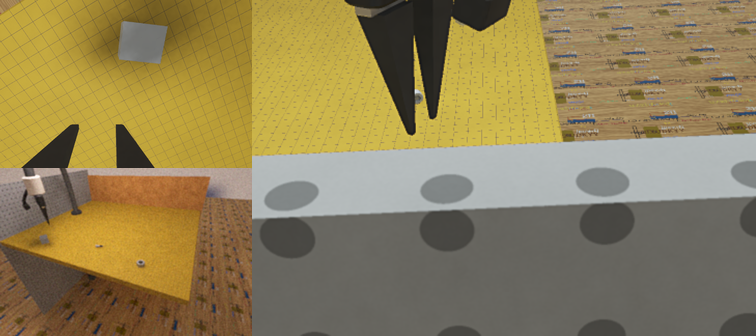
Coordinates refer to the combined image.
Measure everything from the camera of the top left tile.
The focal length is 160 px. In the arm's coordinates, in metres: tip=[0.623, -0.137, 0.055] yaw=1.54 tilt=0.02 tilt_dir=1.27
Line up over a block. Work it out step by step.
Block: pixel (141, 42)
Spot straight below the gripper: (103, 78)
Gap right in the image ≈ 0.041 m
Gap up in the image ≈ 0.048 m
Image right, in the arm's axes = (cos(yaw), sin(yaw)) = (cos(1.54), sin(1.54)) = (0.031, 1.000)
Image up, in the arm's axes = (-sin(yaw), cos(yaw)) = (-1.000, 0.031)
Move = gap right * image right + gap up * image up = 0.041 * (0.031, 1.000) + 0.048 * (-1.000, 0.031) = (-0.047, 0.042) m
New position = tip + move = (0.623, -0.137) + (-0.047, 0.042) = (0.576, -0.095) m
Distance to move = sqrt((-0.047)^2 + 0.042^2) = 0.063 m
Lined up to begin with (within 0.02 m)? 0.063 >= 0.02, so no
